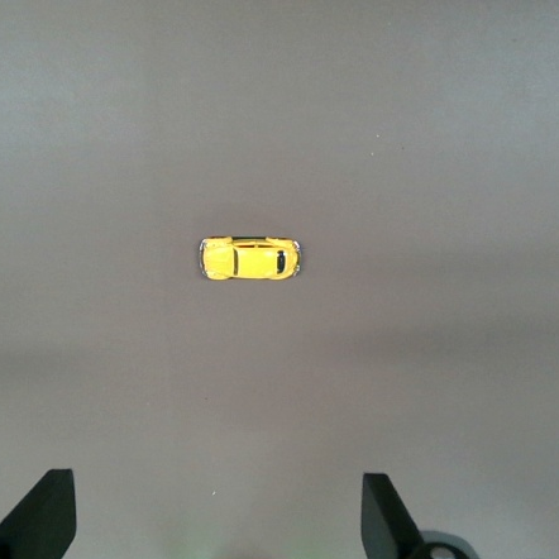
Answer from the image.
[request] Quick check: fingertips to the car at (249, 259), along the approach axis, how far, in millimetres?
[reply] roughly 377 mm
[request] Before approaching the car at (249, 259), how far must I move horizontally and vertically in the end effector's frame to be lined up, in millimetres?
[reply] 9 mm to the right, 66 mm up
